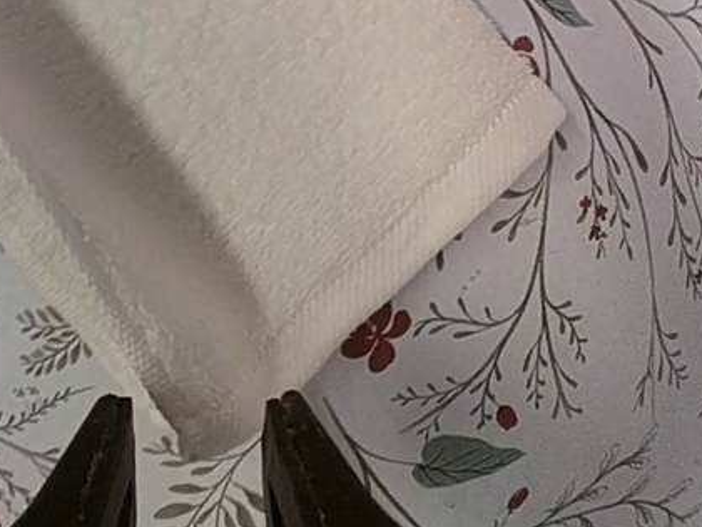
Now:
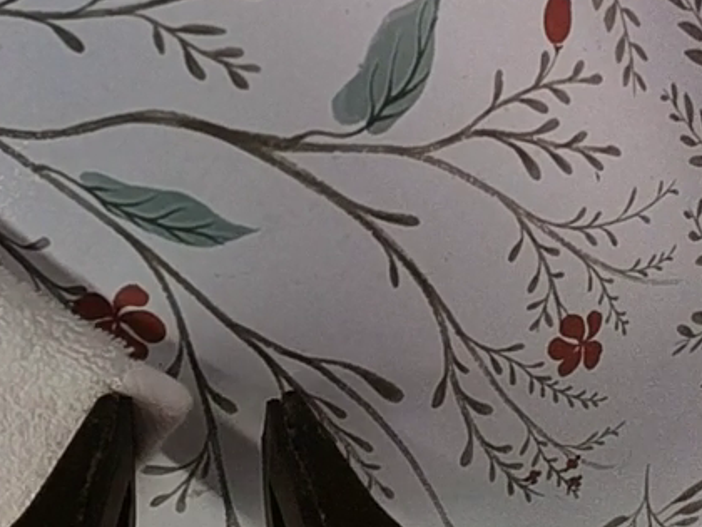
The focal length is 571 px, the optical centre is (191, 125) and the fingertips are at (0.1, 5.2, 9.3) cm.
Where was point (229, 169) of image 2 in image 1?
out of view
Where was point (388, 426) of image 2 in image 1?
[639, 191]
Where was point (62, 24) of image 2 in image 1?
out of view
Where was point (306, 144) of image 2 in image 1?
out of view
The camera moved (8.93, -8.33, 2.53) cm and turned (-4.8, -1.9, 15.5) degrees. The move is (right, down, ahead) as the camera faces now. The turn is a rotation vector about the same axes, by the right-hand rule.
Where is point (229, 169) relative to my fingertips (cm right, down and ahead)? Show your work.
Same point in image 1: out of view, so can't triangulate
Depth by eye ≈ 9.4 cm
Right of the camera = (x - centre x) * depth / focal length = (229 - 191) * 9.4 / 571 = 0.6 cm
Down from the camera = (y - centre y) * depth / focal length = (169 - 125) * 9.4 / 571 = 0.7 cm
From the fingertips = (right, down, depth) - fingertips = (0.6, 0.7, 9.4) - (0.1, 5.2, 9.3) = (0.5, -4.5, 0.1) cm
Between the fingers? no
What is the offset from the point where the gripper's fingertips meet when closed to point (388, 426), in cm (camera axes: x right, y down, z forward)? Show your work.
Same point in image 1: (639, 191)
Lens distortion: too large to triangulate
Depth by eye ≈ 9.4 cm
Right of the camera ≈ 3.7 cm
Down from the camera ≈ 5.7 cm
From the fingertips = (right, down, depth) - fingertips = (3.7, 5.7, 9.4) - (0.1, 5.2, 9.3) = (3.6, 0.5, 0.1) cm
Between the fingers? maybe
